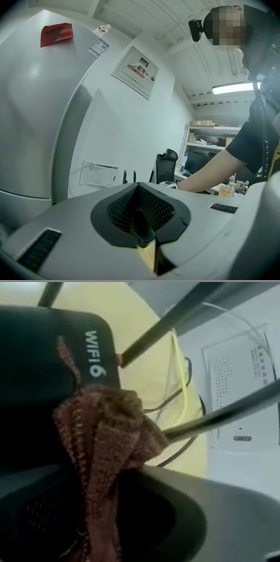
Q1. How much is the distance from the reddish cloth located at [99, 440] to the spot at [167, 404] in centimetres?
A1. 16.7 cm.

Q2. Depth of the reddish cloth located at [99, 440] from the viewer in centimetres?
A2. 8.7 cm.

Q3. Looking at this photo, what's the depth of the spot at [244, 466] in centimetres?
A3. 48.2 cm.

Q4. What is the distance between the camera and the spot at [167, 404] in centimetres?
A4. 24.0 cm.

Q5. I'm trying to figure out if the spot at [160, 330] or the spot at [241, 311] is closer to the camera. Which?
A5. The spot at [160, 330].

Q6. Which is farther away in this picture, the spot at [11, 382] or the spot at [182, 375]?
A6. The spot at [182, 375].

